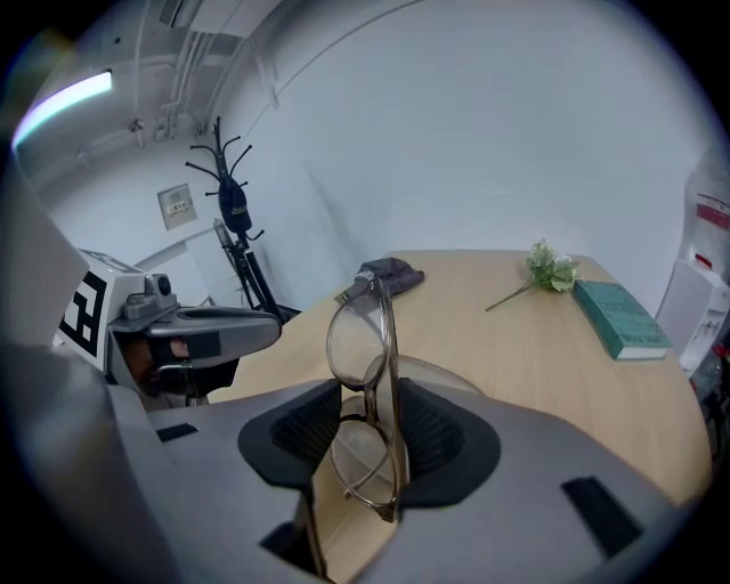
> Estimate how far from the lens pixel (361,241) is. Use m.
1.180 m
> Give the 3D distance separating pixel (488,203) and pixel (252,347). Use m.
0.974 m
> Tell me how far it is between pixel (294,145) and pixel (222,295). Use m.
2.536 m
